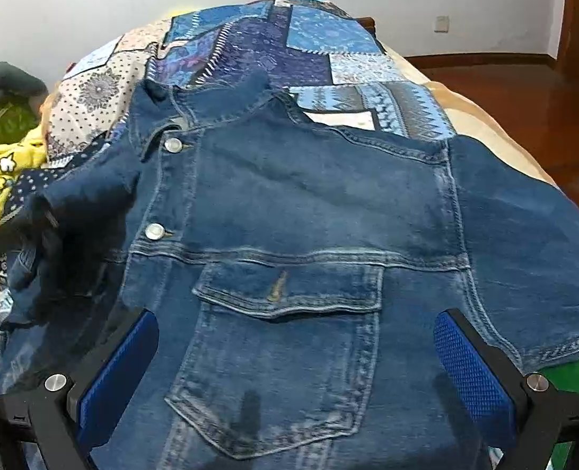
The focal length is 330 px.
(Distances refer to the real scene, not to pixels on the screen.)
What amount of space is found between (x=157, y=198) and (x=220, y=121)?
106mm

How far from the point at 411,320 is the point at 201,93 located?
0.33 meters

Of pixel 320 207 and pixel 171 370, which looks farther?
pixel 320 207

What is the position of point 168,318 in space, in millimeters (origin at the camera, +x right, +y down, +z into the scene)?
(-87, 61, 221)

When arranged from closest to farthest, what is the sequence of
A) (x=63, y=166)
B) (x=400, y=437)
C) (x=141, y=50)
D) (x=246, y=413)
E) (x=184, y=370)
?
(x=400, y=437) < (x=246, y=413) < (x=184, y=370) < (x=63, y=166) < (x=141, y=50)

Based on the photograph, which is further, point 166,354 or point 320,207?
point 320,207

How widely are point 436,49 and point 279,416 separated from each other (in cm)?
189.0

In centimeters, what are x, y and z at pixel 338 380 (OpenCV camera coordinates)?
(2.7, 8.1, 16.8)

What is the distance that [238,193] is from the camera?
286mm

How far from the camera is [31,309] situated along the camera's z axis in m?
0.26

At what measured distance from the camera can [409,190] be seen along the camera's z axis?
251 millimetres

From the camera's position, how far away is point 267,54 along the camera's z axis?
0.53m

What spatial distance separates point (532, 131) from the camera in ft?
3.62

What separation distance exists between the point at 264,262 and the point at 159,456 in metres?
0.15

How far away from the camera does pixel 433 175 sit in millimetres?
250

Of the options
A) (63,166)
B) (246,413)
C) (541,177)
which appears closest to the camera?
(246,413)

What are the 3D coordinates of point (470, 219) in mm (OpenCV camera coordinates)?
(135, -11, 218)

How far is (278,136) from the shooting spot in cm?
31.5

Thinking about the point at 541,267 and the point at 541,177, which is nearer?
the point at 541,267

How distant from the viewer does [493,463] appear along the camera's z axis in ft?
0.39

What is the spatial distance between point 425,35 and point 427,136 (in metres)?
1.55

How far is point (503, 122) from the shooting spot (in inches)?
45.95

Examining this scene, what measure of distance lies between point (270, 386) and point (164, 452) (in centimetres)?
7.1
